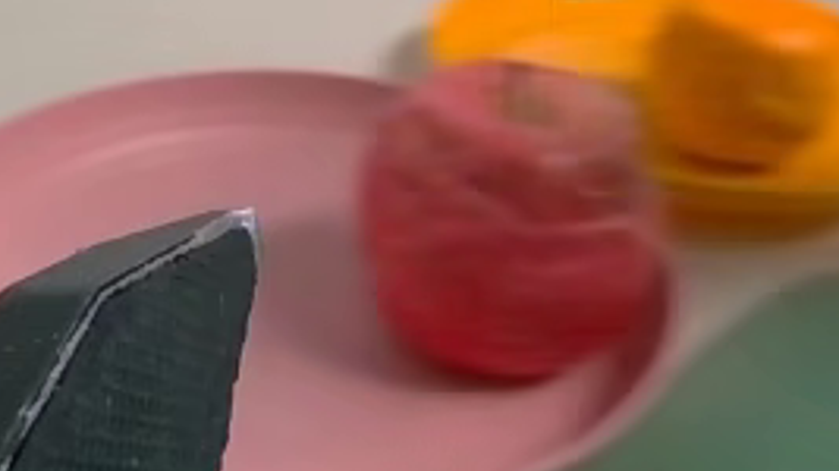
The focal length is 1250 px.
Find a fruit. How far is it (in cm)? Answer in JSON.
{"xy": [510, 211], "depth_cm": 27.9}
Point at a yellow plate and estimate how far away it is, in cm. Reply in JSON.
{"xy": [589, 17], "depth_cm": 51.5}
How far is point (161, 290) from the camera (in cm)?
8.3
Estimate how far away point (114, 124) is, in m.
0.355
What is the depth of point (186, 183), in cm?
35.1
